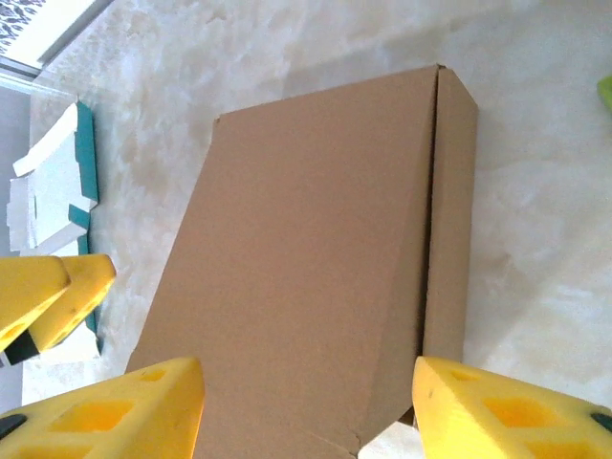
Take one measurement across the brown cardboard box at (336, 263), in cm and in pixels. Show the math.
Actual size ≈ 15.9 cm
Edges: (171, 253), (467, 271)
Size in the image = sqrt((467 - 171)^2 + (271 - 253)^2) = 297 px
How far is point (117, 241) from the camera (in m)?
0.43
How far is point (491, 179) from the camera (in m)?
0.19
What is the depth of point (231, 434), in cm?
15.5
